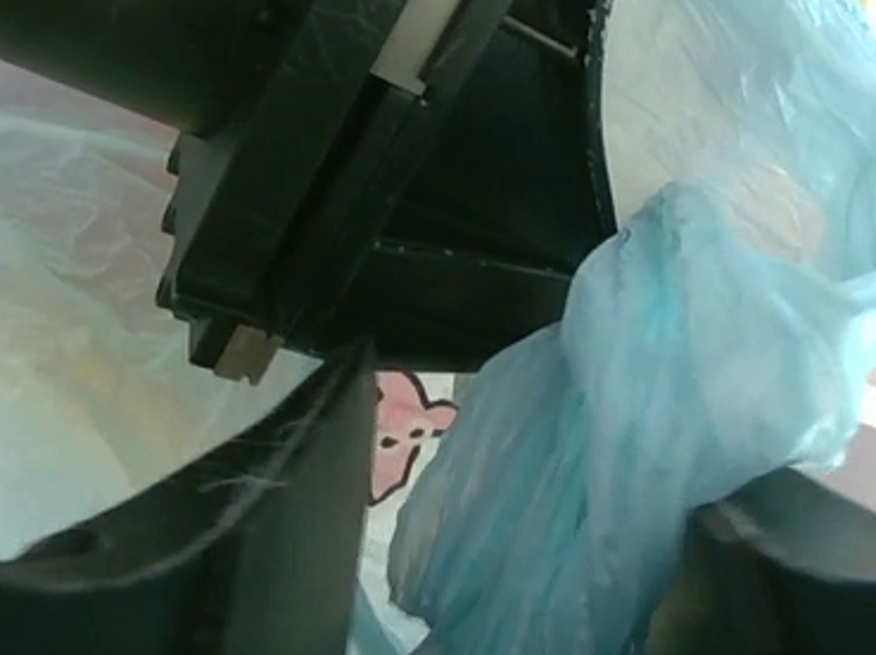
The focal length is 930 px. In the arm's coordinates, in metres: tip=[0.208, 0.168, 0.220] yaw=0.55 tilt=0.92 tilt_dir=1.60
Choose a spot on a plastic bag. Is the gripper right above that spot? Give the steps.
Plastic bag: at (715, 316)
Going straight down, the gripper lands at: (452, 354)
Error right in the image ≈ 0.008 m
Error up in the image ≈ 0.014 m
Image right, in the arm's axes = (cos(yaw), sin(yaw)) = (cos(0.55), sin(0.55)) = (0.853, 0.523)
Image up, in the arm's axes = (-sin(yaw), cos(yaw)) = (-0.523, 0.853)
Move = error right × image right + error up × image up = 0.008 × (0.853, 0.523) + 0.014 × (-0.523, 0.853) = (0.000, 0.016) m
Target = tip + move = (0.208, 0.168) + (0.000, 0.016) = (0.208, 0.184) m
Length of the move = √(0.000² + 0.016²) = 0.016 m
Lined up (within 0.02 m)? 0.016 < 0.02, so yes
